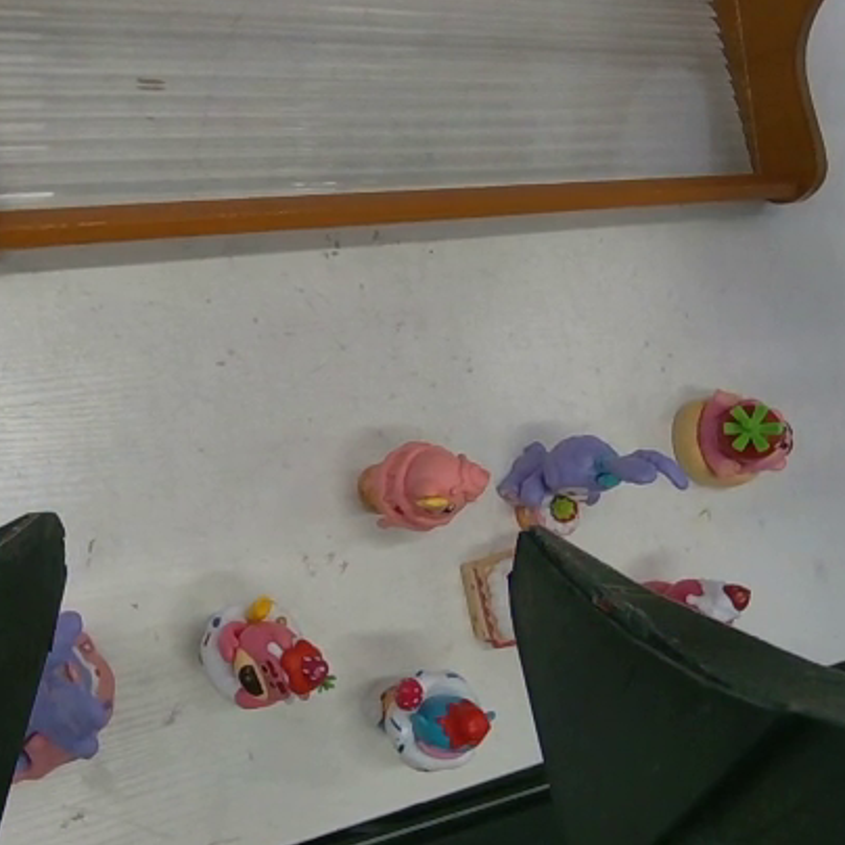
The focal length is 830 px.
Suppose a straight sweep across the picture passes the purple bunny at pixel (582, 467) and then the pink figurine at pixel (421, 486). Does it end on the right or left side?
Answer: left
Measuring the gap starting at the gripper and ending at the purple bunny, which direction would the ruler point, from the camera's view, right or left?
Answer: right
